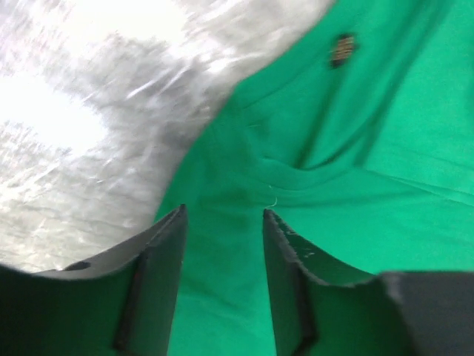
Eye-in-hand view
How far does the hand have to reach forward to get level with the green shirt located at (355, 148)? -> Roughly 5.8 cm.
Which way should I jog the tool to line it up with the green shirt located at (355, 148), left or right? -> Right, that's it.
